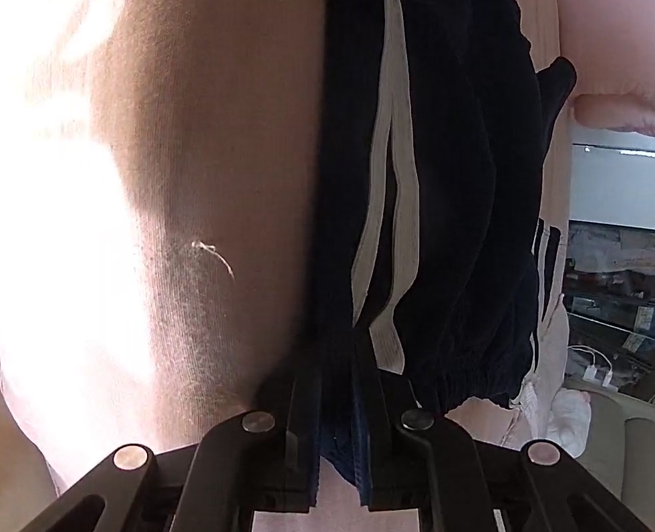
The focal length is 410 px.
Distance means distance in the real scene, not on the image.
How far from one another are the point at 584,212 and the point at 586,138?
0.402 metres

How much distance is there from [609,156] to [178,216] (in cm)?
230.9

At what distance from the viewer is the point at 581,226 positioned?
192.2cm

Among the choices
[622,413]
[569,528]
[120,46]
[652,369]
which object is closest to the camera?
[569,528]

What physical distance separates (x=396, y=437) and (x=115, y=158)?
0.086m

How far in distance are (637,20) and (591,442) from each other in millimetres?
953

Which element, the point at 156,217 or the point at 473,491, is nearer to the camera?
the point at 473,491

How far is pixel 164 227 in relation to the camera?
0.087 meters

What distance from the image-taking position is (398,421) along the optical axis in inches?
3.35

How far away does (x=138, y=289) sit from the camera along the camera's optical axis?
9.1 centimetres

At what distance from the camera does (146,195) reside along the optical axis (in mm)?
84

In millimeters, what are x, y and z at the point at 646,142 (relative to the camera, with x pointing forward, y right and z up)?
(1592, 1658, 598)

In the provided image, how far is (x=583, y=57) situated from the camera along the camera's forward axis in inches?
26.69

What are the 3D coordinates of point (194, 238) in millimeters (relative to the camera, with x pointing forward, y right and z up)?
(91, -31, 6)

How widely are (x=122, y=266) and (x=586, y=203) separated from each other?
2335mm

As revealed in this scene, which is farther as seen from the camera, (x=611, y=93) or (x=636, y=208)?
(x=636, y=208)

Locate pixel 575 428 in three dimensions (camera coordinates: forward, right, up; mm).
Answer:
(787, 575, -395)

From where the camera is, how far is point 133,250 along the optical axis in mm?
88

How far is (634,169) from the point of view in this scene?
167.3 centimetres

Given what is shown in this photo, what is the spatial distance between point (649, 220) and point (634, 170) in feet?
0.908

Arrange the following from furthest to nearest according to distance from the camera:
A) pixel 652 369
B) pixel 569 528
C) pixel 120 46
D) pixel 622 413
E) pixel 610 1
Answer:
pixel 652 369
pixel 622 413
pixel 610 1
pixel 120 46
pixel 569 528

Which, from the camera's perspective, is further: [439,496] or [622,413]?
[622,413]

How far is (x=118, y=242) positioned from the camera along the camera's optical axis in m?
0.088
